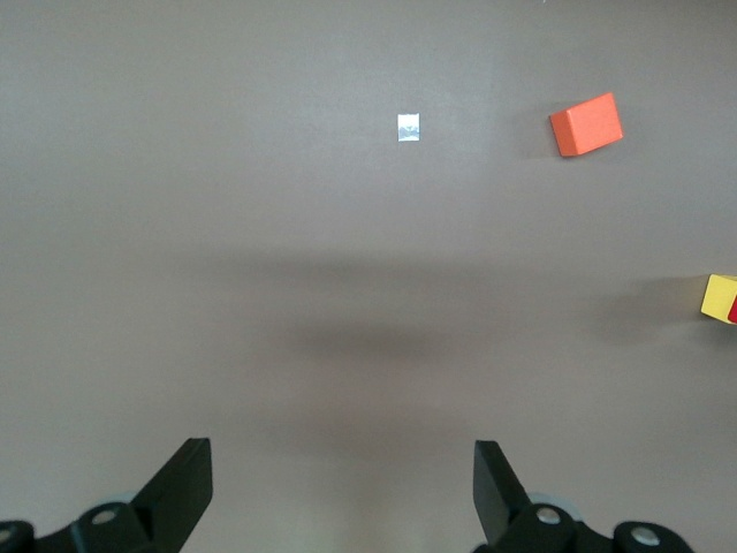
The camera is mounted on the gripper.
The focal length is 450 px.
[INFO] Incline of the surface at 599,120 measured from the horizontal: 1°
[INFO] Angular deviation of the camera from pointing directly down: 14°
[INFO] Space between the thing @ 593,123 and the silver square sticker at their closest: 0.14 meters
